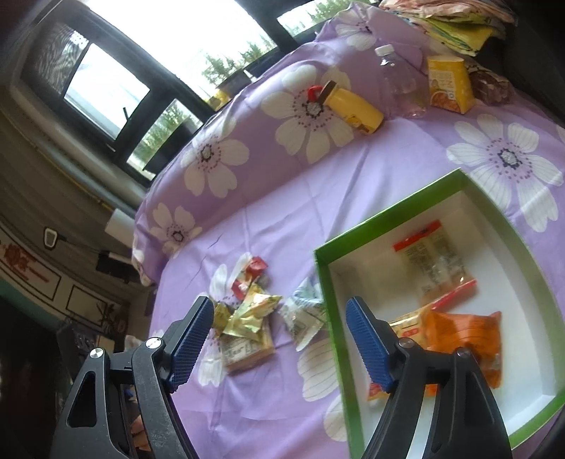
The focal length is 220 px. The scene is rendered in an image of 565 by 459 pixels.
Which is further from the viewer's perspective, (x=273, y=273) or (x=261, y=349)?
(x=273, y=273)

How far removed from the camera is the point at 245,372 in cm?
29.2

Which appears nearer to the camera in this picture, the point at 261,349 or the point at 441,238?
the point at 441,238

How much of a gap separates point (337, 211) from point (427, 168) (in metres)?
0.17

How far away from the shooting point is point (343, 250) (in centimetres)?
24.5

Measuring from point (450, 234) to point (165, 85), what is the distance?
1.28 m

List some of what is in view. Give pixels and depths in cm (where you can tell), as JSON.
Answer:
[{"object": "white packet", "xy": [304, 316], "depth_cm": 24.4}, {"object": "red-ended clear packet", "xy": [433, 263]}, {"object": "green box", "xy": [494, 208]}]

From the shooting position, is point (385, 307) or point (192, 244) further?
point (192, 244)

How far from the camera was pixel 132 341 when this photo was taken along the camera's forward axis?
83.8 cm

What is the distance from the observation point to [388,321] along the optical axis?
0.21 metres

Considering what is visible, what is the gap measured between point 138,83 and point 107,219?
0.88 meters

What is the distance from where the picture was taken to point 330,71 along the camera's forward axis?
371 mm

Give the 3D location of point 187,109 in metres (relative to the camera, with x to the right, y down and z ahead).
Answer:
(-0.537, -0.755, 1.001)

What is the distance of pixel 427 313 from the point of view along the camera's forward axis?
169 millimetres

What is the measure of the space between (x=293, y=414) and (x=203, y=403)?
194 mm

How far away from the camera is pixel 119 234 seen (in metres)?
1.01

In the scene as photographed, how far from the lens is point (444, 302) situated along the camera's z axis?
0.17 metres

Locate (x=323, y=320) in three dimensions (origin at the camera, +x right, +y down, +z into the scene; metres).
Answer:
(0.050, 0.093, 0.242)
